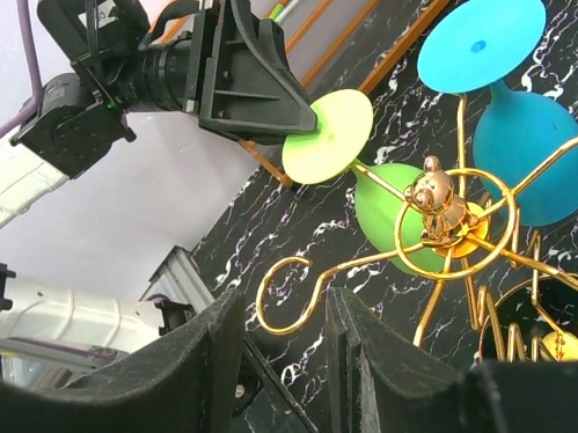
<question>Distance between point (526, 346) and point (39, 15) please
Report lengths in mm.</question>
<answer>503 millimeters</answer>
<question>Do you think point (110, 338) or point (517, 177) is closer to the camera?</question>
<answer>point (517, 177)</answer>
<question>Distance of point (0, 316) from the lens? Report lengths in mm.</question>
<answer>493 millimeters</answer>
<question>Out of point (114, 292) and point (526, 346), which one is the farther away?</question>
<answer>point (114, 292)</answer>
<question>Depth reading at point (39, 15)? Report lengths in mm.</question>
<answer>338 millimeters</answer>
<question>Work out how far point (57, 56) is from the camera's viewpoint. Report lengths in mm.</question>
<answer>716 millimeters</answer>
